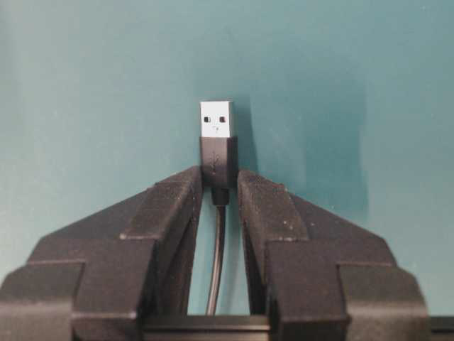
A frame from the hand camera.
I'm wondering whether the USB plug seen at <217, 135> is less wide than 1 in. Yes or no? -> yes
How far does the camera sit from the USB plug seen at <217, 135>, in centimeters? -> The distance between the lens and the USB plug seen at <217, 135> is 17.7 cm.
